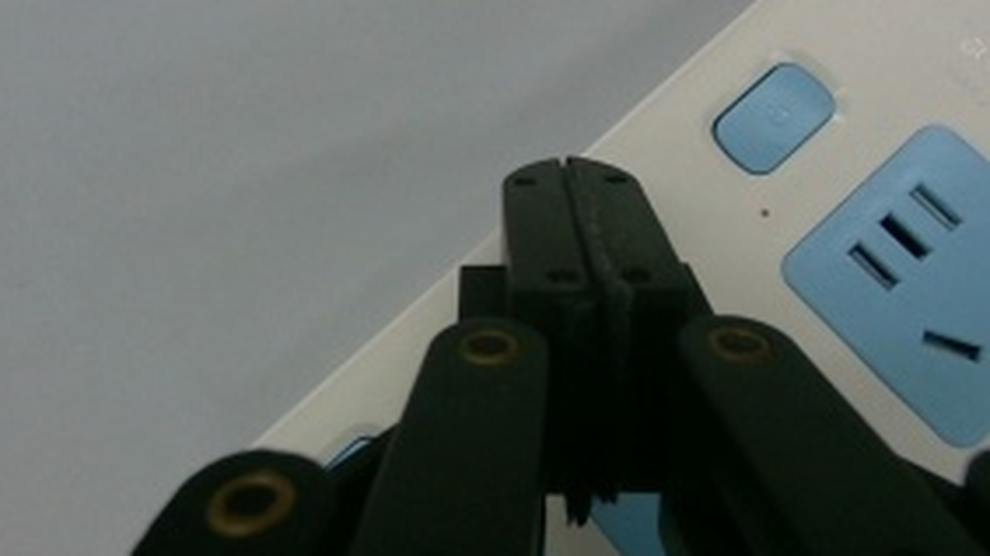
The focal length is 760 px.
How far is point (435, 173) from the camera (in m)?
0.15
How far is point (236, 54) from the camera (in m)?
0.16
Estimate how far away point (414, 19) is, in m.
0.16
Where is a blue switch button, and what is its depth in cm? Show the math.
Location: (774, 117)
Endpoints: (732, 159), (814, 77)
Size in the image = √((814 - 732)² + (159 - 77)²) = 116 px
Physical size ≈ 1.8 cm
Distance from the camera = focal length × physical size / size in the image = 760 × 1.8 / 116 = 11.8 cm
